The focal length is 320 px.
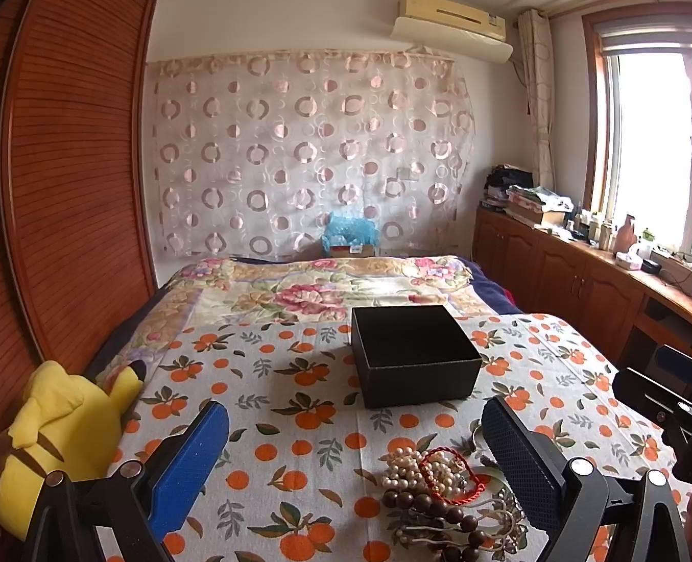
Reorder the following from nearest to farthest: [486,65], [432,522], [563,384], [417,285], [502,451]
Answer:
1. [502,451]
2. [432,522]
3. [563,384]
4. [417,285]
5. [486,65]

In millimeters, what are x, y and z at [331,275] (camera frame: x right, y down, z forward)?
(-64, -23, 1418)

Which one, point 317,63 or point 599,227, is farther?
point 317,63

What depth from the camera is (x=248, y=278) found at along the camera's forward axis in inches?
54.28

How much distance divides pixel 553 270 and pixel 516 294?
0.39 m

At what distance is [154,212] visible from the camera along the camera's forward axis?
193.4 cm

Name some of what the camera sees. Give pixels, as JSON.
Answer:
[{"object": "pearl strand", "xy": [415, 469]}]

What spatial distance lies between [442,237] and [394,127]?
887 millimetres

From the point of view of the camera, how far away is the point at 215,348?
0.41 metres

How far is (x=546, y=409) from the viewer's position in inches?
11.80

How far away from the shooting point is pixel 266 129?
6.159 ft

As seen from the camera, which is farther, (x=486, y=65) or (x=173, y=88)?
(x=486, y=65)

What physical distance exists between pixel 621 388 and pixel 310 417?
0.919 ft

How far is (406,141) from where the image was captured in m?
2.02

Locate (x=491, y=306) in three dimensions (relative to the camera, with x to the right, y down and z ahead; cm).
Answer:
(59.6, 9.3, 119.6)

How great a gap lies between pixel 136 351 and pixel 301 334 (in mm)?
594

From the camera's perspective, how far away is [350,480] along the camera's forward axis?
0.23 meters

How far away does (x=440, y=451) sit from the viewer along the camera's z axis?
0.821 ft
